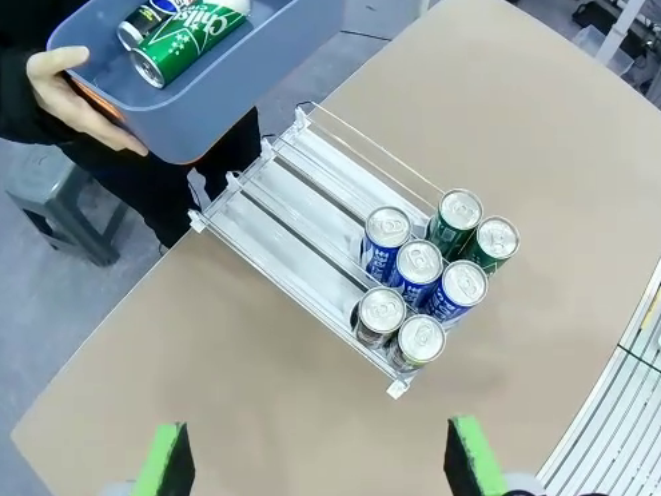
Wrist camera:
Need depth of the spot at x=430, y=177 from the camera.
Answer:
around 71.1 cm
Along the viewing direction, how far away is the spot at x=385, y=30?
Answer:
around 198.8 cm
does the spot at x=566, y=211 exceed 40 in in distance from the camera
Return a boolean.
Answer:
false
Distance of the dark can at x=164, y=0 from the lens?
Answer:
around 43.5 cm
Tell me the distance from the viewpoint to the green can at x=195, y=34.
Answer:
around 43.2 cm
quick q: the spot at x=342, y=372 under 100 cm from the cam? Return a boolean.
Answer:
true
